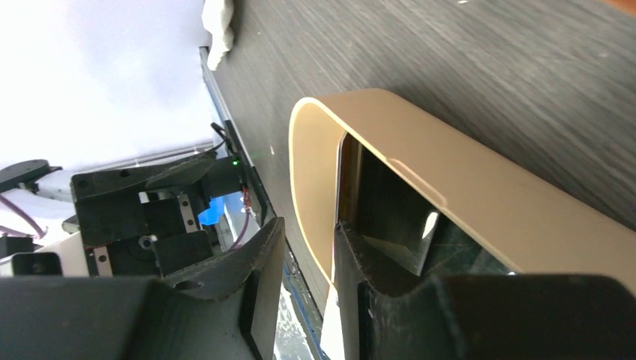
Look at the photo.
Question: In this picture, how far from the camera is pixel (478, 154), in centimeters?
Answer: I'd say 10.7 cm.

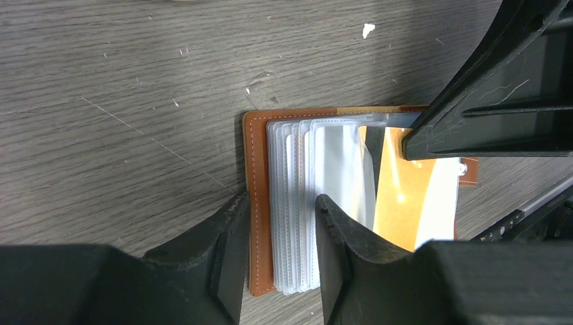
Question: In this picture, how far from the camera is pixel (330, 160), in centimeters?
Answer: I'd say 15.0 cm.

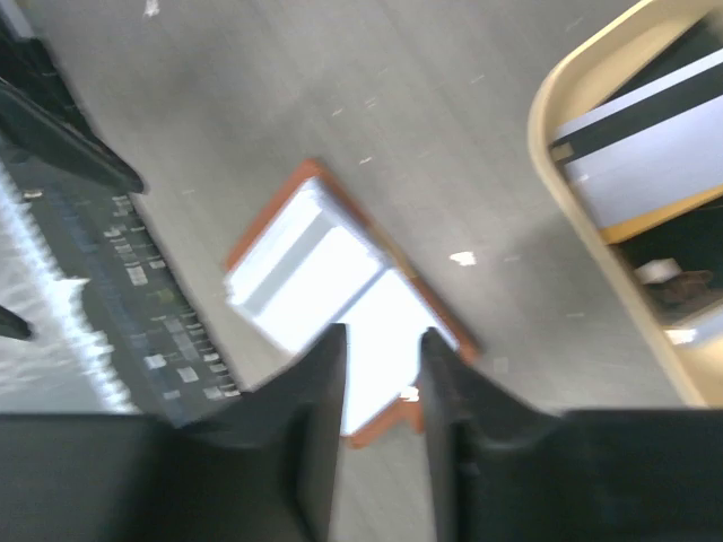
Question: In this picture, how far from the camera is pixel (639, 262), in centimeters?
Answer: I'd say 22.6 cm.

